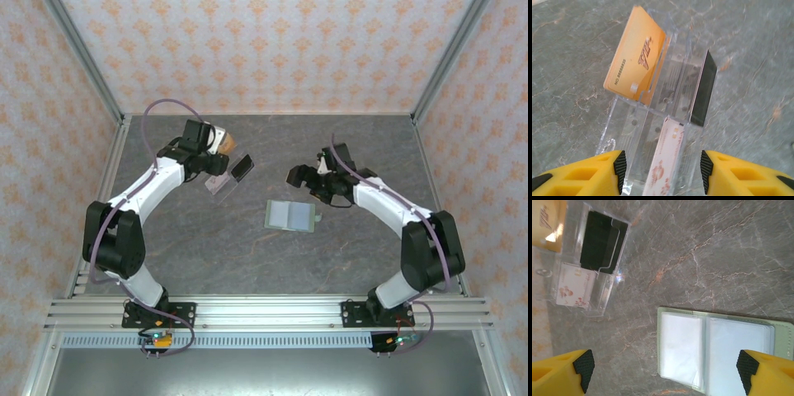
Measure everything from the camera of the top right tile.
Q1. Would the gripper still be short of the white flowered card near (665, 163) after advancing 0.03 meters in the direction it points?
A1. Yes

Q2. In the wrist camera image, what side-to-side and up-down translation aligns the tool tip with the white flowered card near (665, 163)? No need to be exact. Answer in a sentence.
A2. It needs 0.00 meters to the right and 0.07 meters down.

Q3. Which one is the hand closer to, the orange card near (634, 61) or the black card near (704, 90)? Answer in a sentence.
A3. That's the orange card.

